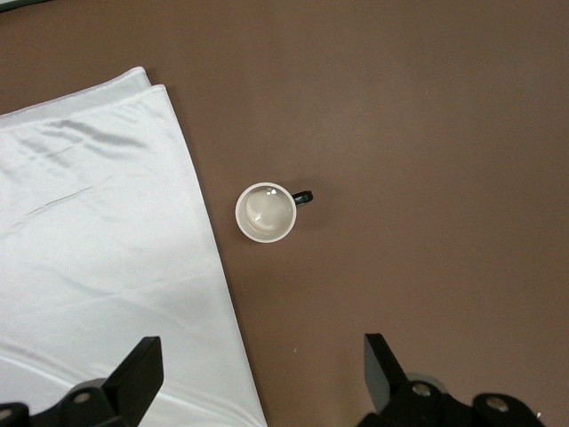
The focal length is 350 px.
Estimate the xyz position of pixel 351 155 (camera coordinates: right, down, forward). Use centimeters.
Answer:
(11.5, -10.5, 60.8)

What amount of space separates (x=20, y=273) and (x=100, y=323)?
0.566 feet

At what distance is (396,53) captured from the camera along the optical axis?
58.5 centimetres

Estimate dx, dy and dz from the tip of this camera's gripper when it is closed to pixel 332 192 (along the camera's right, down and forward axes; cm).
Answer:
(9.4, -10.0, 45.3)

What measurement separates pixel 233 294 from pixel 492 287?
48.0 cm

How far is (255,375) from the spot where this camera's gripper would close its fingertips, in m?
0.561

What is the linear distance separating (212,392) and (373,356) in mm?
632

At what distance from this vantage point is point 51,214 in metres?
0.625

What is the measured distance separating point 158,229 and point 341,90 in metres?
0.410

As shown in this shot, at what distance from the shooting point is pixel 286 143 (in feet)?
1.992

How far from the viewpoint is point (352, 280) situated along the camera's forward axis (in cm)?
63.5

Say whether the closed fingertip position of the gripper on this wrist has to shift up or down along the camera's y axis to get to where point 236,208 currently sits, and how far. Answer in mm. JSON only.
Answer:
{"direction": "up", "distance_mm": 70}

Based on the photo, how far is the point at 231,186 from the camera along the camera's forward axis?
2.028 ft

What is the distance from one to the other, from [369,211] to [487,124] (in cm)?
25.4

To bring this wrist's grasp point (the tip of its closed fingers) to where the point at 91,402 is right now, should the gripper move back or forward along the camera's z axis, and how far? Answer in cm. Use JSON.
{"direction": "back", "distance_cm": 6.3}

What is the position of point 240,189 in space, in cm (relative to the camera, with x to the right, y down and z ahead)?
(-8.3, -4.5, 61.9)

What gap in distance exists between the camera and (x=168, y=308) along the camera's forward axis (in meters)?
0.644

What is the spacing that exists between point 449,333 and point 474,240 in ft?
0.594

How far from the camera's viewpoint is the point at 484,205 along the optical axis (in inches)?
24.18

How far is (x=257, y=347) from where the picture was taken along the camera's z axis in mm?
655

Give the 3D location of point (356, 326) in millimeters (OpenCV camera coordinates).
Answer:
(131, 209, 646)

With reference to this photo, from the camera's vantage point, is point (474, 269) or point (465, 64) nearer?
point (465, 64)

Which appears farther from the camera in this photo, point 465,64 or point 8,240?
point 8,240

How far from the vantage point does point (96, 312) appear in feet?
2.120
